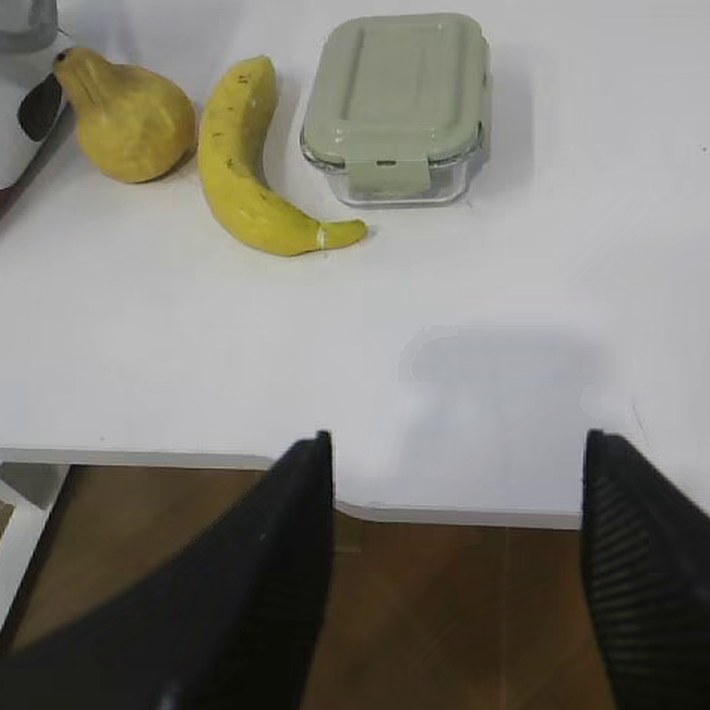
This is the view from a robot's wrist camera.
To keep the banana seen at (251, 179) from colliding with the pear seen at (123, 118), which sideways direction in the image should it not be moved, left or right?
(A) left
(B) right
A

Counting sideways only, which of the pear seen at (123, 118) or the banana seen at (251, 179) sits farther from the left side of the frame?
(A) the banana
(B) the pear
A

